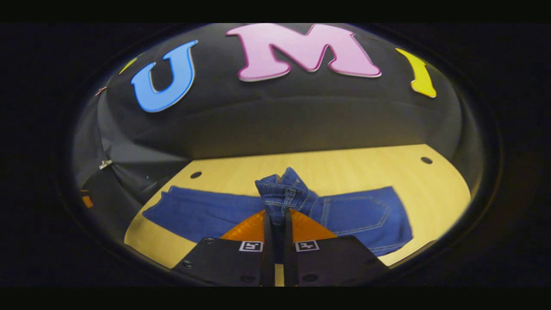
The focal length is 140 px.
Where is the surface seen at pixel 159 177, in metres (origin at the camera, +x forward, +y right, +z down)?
(0.679, -0.794, 0.148)

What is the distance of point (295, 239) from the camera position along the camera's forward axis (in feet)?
0.256

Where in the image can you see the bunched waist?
(282, 189)

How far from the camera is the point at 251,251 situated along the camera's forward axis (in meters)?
0.061

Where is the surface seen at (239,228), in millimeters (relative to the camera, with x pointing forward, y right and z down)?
(97, -30, 66)

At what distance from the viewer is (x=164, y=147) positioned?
1.960ft

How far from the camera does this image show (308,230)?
0.301ft

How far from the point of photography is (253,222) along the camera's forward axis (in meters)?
0.112

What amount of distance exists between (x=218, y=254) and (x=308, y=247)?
0.052 meters

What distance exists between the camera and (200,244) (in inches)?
2.34

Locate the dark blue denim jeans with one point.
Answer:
(202, 215)

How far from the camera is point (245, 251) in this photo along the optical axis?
2.38 inches

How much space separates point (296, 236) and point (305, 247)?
19 mm

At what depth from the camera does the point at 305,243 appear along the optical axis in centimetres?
6.8
